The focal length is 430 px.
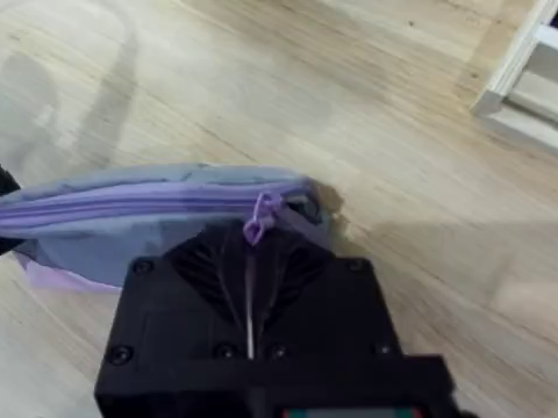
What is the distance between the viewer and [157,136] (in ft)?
1.031

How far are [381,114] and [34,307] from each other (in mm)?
295

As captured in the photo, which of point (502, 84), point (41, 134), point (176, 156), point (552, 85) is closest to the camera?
point (502, 84)

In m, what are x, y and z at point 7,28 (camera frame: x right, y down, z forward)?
(-0.235, -0.157, 0.349)

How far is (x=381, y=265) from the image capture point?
0.911 feet

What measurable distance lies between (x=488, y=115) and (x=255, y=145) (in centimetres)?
14.8

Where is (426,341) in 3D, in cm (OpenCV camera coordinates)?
(8.9, 8.2, 26.9)

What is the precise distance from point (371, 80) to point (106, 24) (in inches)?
8.44

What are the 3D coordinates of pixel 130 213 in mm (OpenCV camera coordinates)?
(-79, 2, 221)

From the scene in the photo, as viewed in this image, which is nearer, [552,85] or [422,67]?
[552,85]

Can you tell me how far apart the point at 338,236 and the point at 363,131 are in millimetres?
72

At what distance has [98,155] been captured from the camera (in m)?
0.321

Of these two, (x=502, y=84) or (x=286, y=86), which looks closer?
(x=502, y=84)

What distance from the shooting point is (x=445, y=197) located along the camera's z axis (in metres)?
0.275

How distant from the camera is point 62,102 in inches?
13.06

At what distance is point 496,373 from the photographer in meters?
0.261

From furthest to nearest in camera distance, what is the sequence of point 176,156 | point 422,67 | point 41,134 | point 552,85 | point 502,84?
point 41,134 → point 176,156 → point 422,67 → point 552,85 → point 502,84

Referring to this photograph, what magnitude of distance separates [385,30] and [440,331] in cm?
19.9

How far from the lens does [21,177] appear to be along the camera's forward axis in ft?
1.089

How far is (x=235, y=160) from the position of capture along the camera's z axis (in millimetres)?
302

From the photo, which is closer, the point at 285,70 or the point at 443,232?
the point at 443,232

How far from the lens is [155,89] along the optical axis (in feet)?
1.044

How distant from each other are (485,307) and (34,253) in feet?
0.947
